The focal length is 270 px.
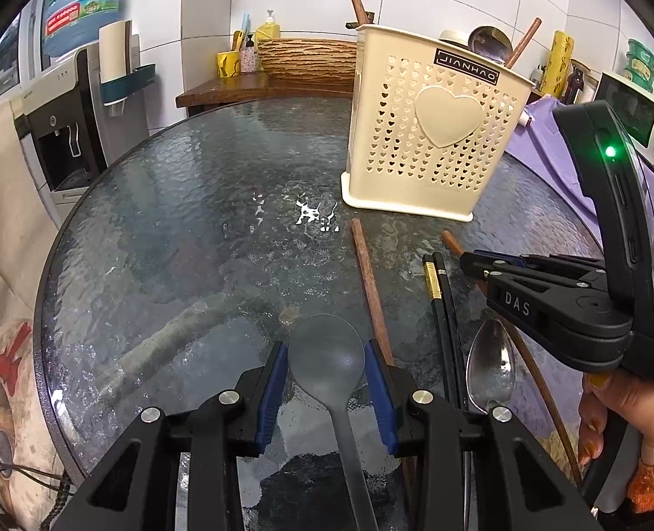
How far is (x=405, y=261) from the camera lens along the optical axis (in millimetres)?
200

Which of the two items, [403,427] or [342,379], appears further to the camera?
[342,379]

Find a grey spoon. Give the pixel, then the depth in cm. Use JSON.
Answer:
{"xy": [325, 355], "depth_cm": 12.3}

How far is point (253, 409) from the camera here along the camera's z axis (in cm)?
7.0

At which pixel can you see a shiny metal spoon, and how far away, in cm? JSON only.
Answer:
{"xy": [490, 368], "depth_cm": 13.9}

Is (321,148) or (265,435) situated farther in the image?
(321,148)

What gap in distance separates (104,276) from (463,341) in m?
0.27

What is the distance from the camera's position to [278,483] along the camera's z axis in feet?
0.31

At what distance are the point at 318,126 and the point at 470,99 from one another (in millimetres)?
281

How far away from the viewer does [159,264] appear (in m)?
0.18

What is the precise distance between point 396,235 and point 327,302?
0.09 metres

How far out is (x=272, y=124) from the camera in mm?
380

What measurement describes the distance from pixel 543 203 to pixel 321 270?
1.298 feet

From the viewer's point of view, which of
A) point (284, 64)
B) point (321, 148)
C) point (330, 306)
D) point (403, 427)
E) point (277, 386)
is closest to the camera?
point (403, 427)

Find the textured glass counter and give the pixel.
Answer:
[173,244]

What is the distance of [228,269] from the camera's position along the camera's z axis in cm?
18.0

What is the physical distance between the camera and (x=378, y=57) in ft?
0.45

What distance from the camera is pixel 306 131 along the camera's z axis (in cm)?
36.4

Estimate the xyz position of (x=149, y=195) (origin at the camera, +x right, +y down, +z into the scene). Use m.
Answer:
(-0.188, -0.076, 0.236)

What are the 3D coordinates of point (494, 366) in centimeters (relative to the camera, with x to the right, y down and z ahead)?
(10.7, 6.3, 14.0)
